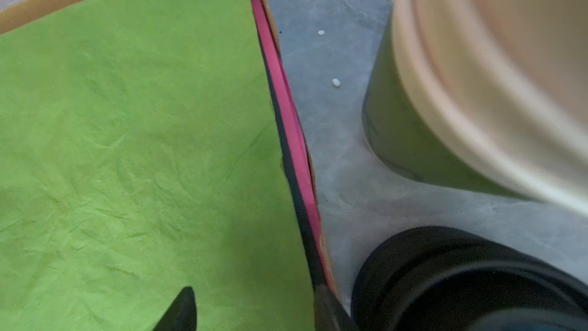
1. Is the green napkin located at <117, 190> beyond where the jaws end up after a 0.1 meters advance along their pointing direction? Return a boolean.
False
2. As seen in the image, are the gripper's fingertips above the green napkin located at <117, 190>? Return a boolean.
False.
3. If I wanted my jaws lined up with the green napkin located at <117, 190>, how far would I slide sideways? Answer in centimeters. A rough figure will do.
7 centimeters to the left.
